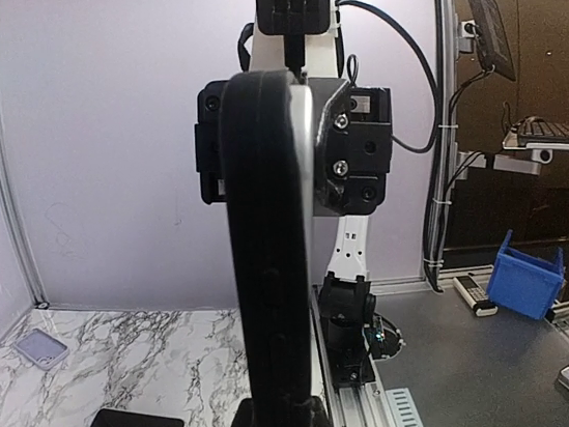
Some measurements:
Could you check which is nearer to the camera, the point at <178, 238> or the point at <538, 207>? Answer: The point at <178, 238>, it seems.
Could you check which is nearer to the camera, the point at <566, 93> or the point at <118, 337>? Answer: The point at <118, 337>, it seems.
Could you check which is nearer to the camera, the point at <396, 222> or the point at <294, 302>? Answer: The point at <294, 302>, it seems.
